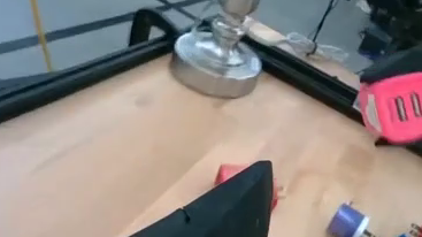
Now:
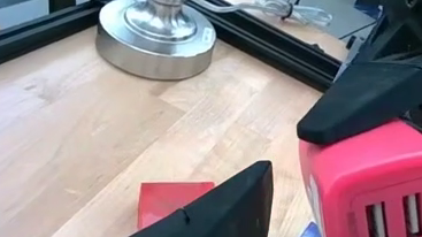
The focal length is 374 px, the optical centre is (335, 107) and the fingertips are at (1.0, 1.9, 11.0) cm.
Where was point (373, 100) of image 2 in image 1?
[394, 63]
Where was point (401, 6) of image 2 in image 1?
[402, 29]
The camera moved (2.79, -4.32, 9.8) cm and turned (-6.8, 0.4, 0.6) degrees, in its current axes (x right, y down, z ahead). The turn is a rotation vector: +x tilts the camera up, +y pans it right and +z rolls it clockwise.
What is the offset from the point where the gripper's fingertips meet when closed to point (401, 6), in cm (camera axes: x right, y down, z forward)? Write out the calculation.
In image 1: (402, 29)
Lens distortion: too large to triangulate
Depth ≈ 14.2 cm
Right of the camera = (x − centre x) × depth ÷ focal length = (401 − 335) × 14.2 ÷ 374 = 2.5 cm
Down from the camera = (y − centre y) × depth ÷ focal length = (6 − 107) × 14.2 ÷ 374 = -3.8 cm
Offset = (right, down, depth) − fingertips = (2.5, -3.8, 14.2) − (1.0, 1.9, 11.0) = (1.5, -5.7, 3.2) cm
Is that point where the fingertips would close? no
